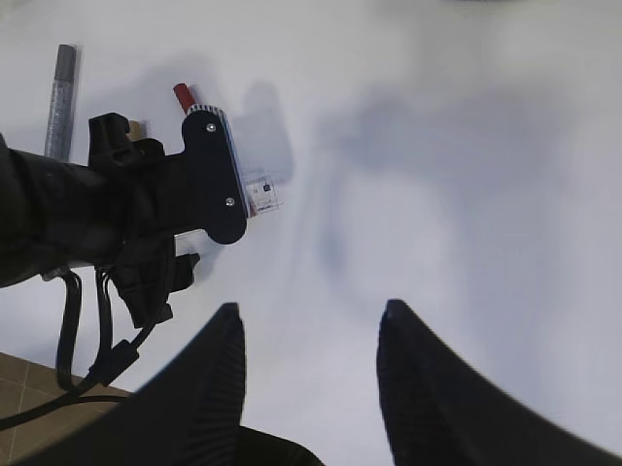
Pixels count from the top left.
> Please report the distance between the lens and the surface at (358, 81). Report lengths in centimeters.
38.7 cm
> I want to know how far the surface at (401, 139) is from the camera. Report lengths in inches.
14.9 in
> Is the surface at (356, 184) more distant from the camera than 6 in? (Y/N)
Y
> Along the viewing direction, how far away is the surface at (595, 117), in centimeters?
35.2 cm
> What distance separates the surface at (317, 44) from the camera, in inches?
15.6 in
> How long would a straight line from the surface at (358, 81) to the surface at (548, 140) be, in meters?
0.151 m
